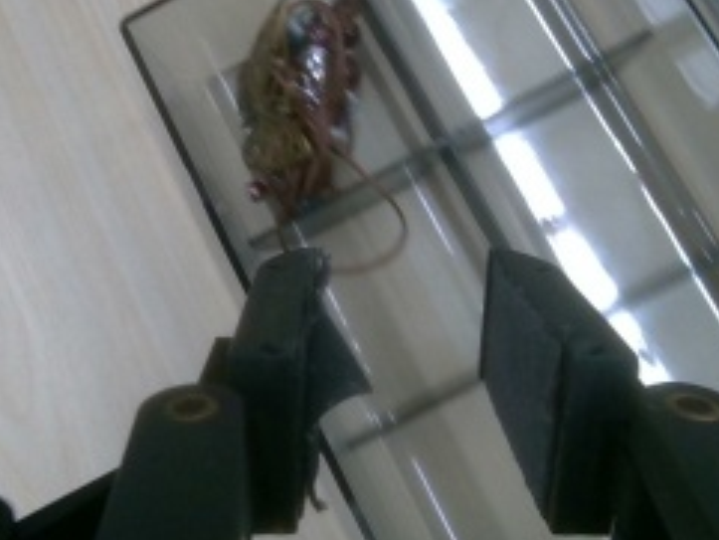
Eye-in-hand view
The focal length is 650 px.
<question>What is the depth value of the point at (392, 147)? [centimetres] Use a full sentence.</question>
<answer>The point at (392, 147) sits 19.5cm from the camera.</answer>
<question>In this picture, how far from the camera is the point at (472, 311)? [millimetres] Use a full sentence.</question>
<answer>Along the camera's viewing axis, the point at (472, 311) is 189mm out.</answer>
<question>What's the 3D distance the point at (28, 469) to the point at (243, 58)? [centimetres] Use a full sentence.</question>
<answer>Measured point to point, the point at (28, 469) and the point at (243, 58) are 14.4cm apart.</answer>
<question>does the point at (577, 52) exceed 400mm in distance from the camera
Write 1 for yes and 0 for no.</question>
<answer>0</answer>
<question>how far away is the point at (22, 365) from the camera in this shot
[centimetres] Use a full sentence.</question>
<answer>From where the picture was taken, the point at (22, 365) is about 20.0cm away.</answer>
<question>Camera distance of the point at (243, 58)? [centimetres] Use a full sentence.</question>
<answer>The camera sees the point at (243, 58) at a depth of 20.3cm.</answer>
